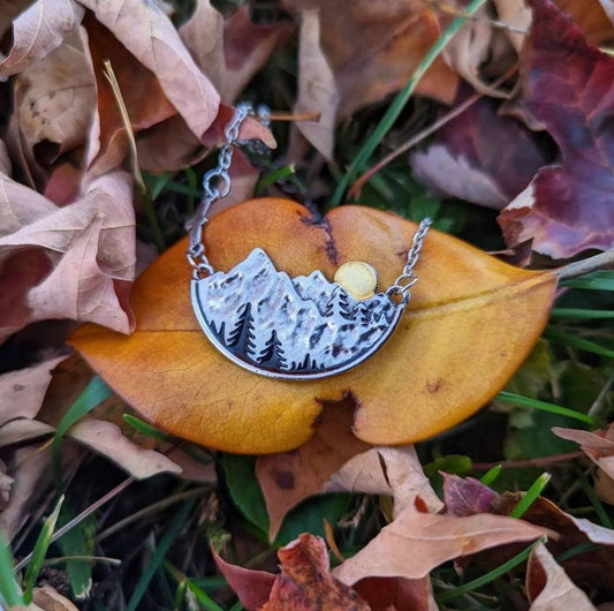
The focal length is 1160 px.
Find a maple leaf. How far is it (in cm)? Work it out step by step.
Location: (477, 158)
Endpoints: (410, 161), (543, 151)
Apparent size = √((543 − 410)² + (161 − 151)²) = 133 px
Actual size ≈ 2.7 cm
Distance from the camera = focal length × actual size / apparent size = 1160 × 2.7 / 133 = 23.5 cm
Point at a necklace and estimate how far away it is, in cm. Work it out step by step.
Location: (286, 302)
Endpoints: (189, 231), (376, 351)
Apparent size = √((376 − 189)² + (351 − 231)²) = 222 px
Actual size ≈ 4.1 cm
Distance from the camera = focal length × actual size / apparent size = 1160 × 4.1 / 222 = 21.4 cm
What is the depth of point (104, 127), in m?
0.219
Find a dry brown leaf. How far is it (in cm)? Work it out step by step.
Location: (430, 543)
Endpoints: (333, 571), (552, 532)
Apparent size = √((552 − 333)² + (571 − 532)²) = 222 px
Actual size ≈ 3.6 cm
Distance from the camera = focal length × actual size / apparent size = 1160 × 3.6 / 222 = 18.8 cm
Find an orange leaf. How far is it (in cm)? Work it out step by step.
Location: (386, 389)
Endpoints: (85, 357), (548, 309)
Apparent size = √((548 − 85)² + (357 − 309)²) = 465 px
Actual size ≈ 8.5 cm
Distance from the camera = focal length × actual size / apparent size = 1160 × 8.5 / 465 = 21.2 cm
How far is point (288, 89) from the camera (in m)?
0.250
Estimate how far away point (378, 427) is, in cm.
20.8
